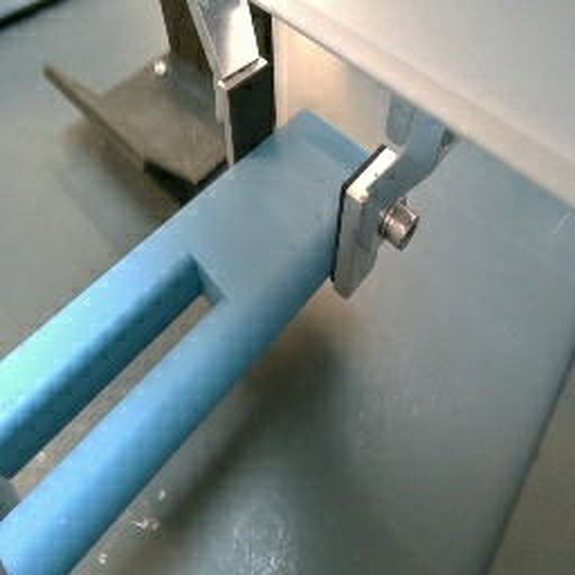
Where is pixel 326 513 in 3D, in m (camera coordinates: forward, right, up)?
(0.140, 0.019, -0.068)

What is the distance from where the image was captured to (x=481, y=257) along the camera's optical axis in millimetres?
195

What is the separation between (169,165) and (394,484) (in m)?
0.177

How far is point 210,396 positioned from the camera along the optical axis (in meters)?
0.109

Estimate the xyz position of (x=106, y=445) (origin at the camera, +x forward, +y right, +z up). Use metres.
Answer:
(0.097, -0.048, -0.033)

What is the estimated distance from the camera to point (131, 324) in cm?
11.7

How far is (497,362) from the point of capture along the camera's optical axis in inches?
6.55

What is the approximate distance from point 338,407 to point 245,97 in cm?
10.8

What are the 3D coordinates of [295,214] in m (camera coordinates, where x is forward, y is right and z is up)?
(0.132, 0.005, 0.021)

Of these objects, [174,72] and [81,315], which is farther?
[174,72]

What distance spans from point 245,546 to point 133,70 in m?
0.296

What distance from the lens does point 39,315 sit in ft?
0.621

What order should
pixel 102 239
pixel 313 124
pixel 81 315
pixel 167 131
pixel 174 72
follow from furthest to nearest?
1. pixel 174 72
2. pixel 167 131
3. pixel 102 239
4. pixel 313 124
5. pixel 81 315

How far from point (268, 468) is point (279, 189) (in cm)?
8.8

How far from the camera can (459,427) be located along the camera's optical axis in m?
0.154

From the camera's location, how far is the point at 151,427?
100 mm

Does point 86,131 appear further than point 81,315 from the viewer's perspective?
Yes

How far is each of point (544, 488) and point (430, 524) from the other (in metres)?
0.043

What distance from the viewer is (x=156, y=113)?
0.849 feet

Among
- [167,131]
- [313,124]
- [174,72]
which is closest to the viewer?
[313,124]

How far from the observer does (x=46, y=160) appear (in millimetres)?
251

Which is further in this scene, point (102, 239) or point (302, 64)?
point (302, 64)

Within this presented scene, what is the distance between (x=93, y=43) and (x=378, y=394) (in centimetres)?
34.7
